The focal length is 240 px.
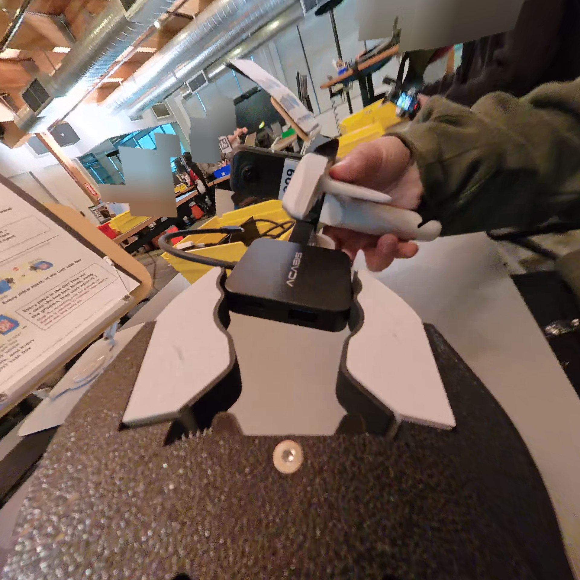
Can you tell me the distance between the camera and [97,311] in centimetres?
40.0

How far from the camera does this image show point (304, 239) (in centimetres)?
17.8

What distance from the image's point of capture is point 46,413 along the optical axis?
1.395 feet

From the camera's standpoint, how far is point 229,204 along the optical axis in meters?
3.545

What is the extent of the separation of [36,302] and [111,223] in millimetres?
1638

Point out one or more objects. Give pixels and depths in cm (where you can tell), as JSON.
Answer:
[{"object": "green sleeve", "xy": [502, 150], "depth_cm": 21.4}, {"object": "yellow bin", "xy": [207, 254]}, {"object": "grey table", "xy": [455, 298], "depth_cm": 28.5}, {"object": "black switch", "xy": [291, 270], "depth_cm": 12.4}, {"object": "instruction board", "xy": [47, 282], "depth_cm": 38.4}]

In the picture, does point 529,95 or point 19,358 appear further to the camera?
point 19,358

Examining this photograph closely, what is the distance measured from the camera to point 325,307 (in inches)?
4.09

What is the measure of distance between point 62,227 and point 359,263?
52.6 cm

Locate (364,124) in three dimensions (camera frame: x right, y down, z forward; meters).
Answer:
(0.395, -0.873, 1.285)

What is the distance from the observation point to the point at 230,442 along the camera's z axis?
0.168ft

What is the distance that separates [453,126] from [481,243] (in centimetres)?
19.3

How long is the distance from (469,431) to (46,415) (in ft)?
2.023

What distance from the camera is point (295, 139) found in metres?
4.119

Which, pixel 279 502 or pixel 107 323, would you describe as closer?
pixel 279 502

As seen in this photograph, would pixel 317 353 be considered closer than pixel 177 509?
No

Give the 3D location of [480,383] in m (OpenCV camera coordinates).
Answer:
(0.053, 0.026, 0.068)

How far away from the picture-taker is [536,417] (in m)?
0.176
